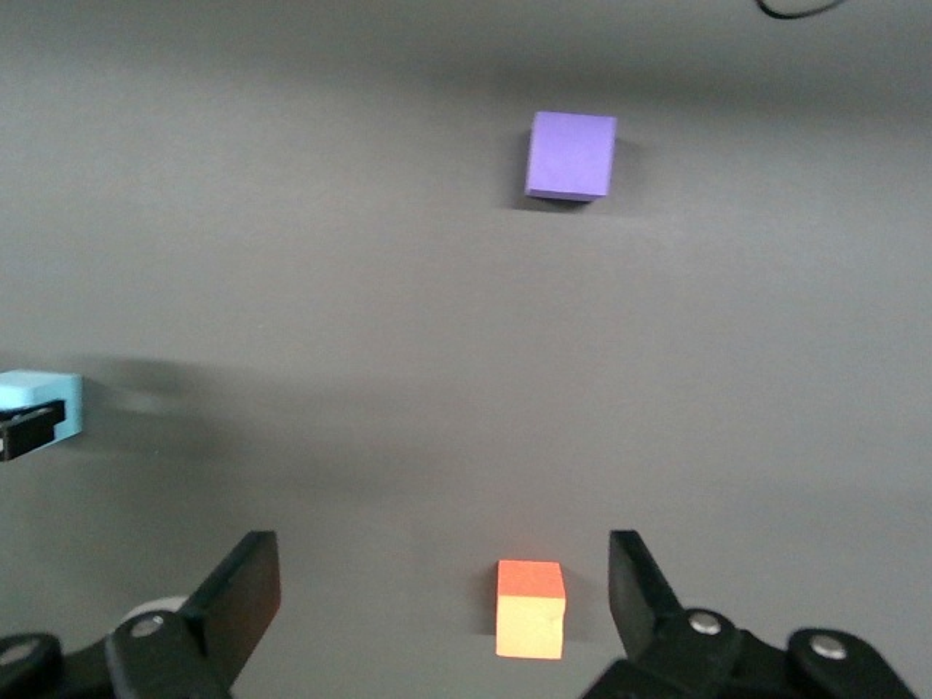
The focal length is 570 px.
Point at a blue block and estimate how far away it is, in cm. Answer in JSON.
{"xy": [24, 389], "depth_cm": 50.5}
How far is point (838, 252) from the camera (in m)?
0.504
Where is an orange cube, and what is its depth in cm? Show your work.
Location: (532, 596)
Opposite edges: (497, 608), (564, 611)
Span in pixels = sqrt((564 - 497)^2 + (611 - 608)^2) = 67 px
Real span: about 6.1 cm
Depth = focal length * real span / span in pixels = 570 * 6.1 / 67 = 51.9 cm
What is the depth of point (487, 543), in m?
0.566
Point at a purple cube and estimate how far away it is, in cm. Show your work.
Location: (571, 144)
Opposite edges: (567, 198), (574, 114)
Span in pixels = sqrt((574 - 567)^2 + (198 - 114)^2) = 84 px
Real span: about 6.5 cm
Depth = focal length * real span / span in pixels = 570 * 6.5 / 84 = 44.1 cm
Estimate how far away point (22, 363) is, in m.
0.556
